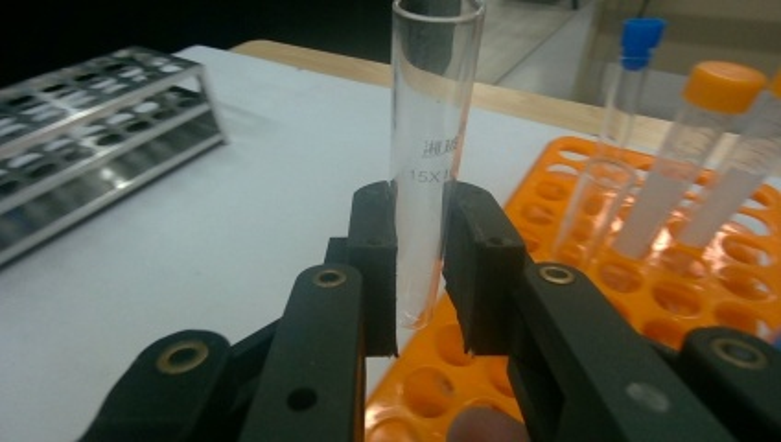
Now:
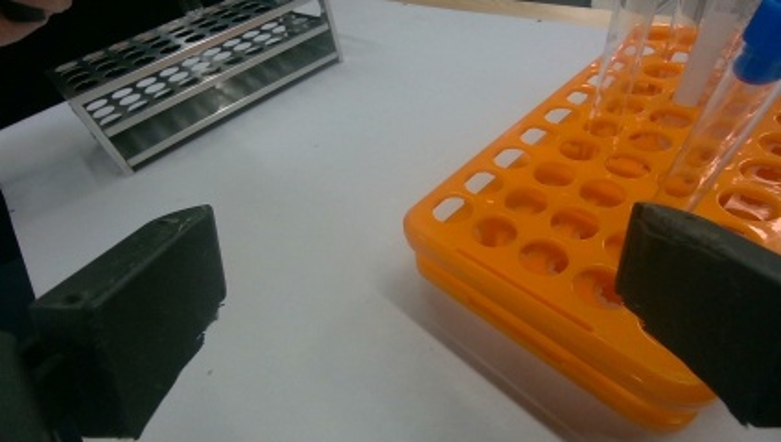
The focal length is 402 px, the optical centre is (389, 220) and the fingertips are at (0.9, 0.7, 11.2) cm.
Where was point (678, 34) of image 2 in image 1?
[601, 153]
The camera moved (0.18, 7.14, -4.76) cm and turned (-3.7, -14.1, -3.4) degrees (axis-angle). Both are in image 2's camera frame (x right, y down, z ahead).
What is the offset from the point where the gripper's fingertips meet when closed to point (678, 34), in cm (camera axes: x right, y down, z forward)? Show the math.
Same point in image 1: (601, 153)
Lens distortion: small
With the camera's turn undone = (601, 153) rotated by (3.7, 14.1, 3.4) degrees = (760, 129)
Shift in y = 129 − 34 = 95 px
Pixels from centre = 129 − 220 = -91 px
Depth = (focal length × move down − pixels from centre × move ahead) ÷ shift = (402 × 7.14 − (-91) × (-4.76)) ÷ 95 = (2870.28 − 433.16) ÷ 95 = 2437.12 ÷ 95 = 25.7 cm
Right of the camera ≈ 18.7 cm
Down from the camera ≈ -12.1 cm
Offset = (right, down, depth) − fingertips = (18.7, -12.1, 25.7) − (0.9, 0.7, 11.2) = (17.8, -12.8, 14.5) cm
Would closing now pinch that exact spot? no
